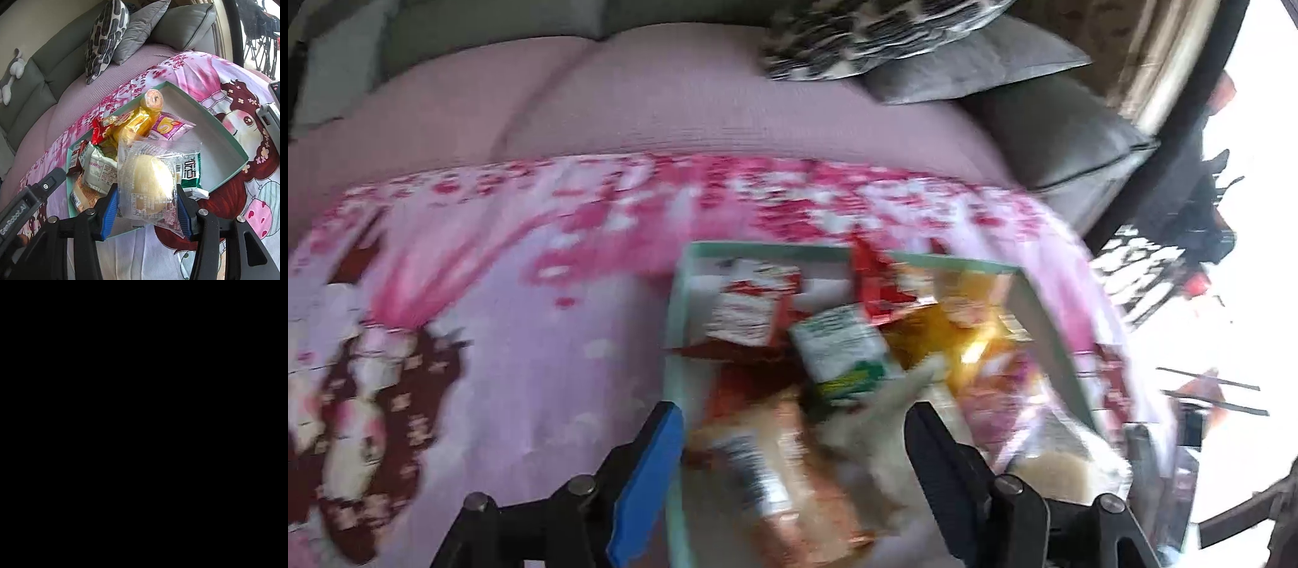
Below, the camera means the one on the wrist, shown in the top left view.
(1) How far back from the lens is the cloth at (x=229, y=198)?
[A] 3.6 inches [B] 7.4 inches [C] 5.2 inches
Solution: C
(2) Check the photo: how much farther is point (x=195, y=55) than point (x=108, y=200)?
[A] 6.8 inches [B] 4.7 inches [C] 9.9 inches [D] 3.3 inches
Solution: C
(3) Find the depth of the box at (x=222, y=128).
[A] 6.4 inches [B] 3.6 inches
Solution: A
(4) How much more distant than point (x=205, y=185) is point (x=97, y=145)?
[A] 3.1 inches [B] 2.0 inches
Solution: A
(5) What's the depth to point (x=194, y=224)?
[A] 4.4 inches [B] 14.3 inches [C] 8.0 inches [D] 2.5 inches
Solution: D
